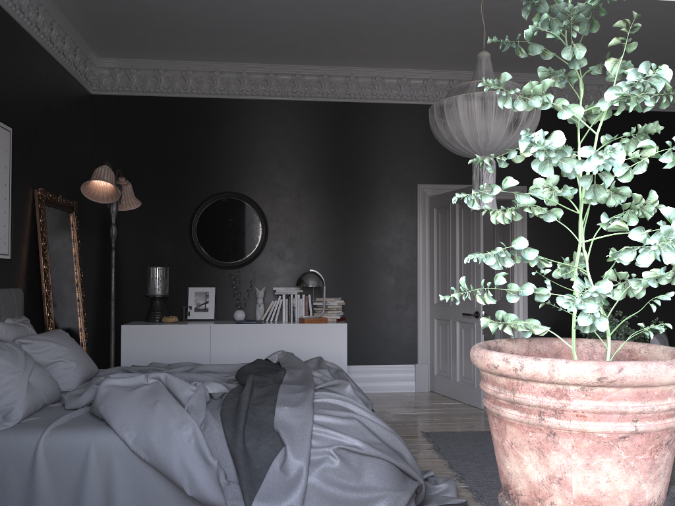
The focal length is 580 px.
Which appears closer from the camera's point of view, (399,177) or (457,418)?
(457,418)

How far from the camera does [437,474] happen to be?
4.11m

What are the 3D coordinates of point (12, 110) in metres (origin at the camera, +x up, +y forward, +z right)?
(1.27, 4.82, -2.68)

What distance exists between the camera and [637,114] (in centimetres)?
748

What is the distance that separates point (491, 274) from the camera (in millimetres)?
12849

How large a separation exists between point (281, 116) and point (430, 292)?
280 cm

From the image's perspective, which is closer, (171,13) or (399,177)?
(171,13)

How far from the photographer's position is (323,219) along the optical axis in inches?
278

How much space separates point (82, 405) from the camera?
11.4 feet

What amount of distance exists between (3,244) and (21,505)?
2317 millimetres

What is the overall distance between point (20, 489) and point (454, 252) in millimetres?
4867

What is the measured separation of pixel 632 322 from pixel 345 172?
161 inches

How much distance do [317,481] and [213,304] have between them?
4.22 meters

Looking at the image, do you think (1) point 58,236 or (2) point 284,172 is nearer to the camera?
(1) point 58,236

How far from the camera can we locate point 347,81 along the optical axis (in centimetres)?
705

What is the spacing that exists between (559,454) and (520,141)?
504 millimetres

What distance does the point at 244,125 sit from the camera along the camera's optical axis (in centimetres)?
698

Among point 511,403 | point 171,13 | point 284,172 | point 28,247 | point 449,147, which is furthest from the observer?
point 284,172

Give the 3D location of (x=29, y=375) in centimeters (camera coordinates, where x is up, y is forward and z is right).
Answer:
(-64, 336, -177)

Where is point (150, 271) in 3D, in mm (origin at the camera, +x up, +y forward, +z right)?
(-72, 6556, -2096)

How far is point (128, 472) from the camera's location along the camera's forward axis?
3047mm

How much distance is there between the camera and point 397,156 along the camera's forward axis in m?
7.16

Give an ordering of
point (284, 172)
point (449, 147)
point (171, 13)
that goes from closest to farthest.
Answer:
point (449, 147)
point (171, 13)
point (284, 172)
